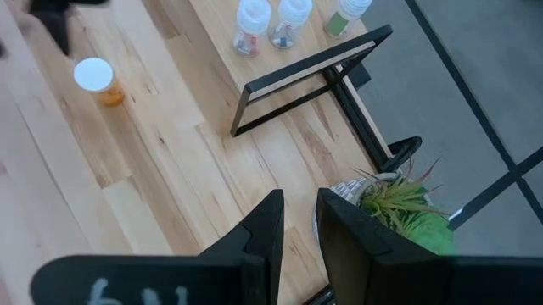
distance from camera to point 328,179: 47 cm
nearer the camera, point 30,207 or point 328,83: point 30,207
lens-to-point 367,77 distance: 85 cm
estimated 3D distance, point 328,179 to point 299,291: 18 cm
nearest to cam (point 299,291|point 239,119): point 239,119
point 389,151 camera depth: 50 cm
point-to-point distance point 239,119–point 30,207: 30 cm
